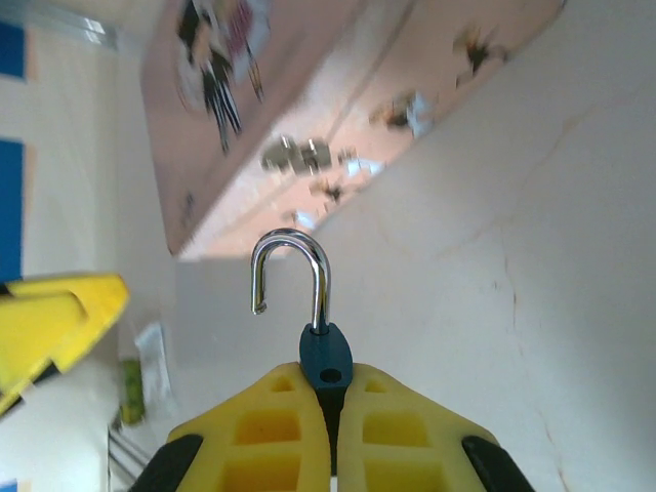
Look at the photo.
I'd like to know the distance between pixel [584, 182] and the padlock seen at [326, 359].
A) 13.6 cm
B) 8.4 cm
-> A
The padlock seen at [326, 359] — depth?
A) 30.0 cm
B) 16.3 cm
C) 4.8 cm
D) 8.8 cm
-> D
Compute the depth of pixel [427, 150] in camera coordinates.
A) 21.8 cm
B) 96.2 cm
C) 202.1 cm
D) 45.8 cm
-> A
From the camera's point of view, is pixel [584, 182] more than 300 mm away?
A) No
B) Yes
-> A
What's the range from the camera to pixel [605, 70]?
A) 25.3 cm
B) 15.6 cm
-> B
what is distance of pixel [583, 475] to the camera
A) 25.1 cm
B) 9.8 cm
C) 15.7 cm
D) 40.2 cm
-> C
